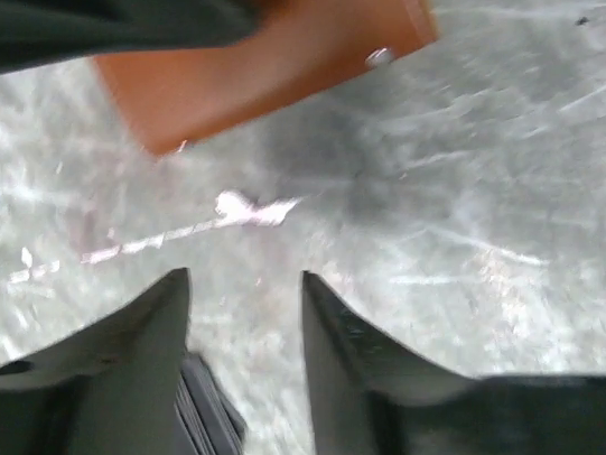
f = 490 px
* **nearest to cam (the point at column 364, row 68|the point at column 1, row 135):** point at column 364, row 68
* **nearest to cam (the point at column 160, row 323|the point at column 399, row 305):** point at column 160, row 323
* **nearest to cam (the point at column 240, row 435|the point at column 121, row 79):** point at column 121, row 79
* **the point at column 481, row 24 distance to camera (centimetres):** 13.7
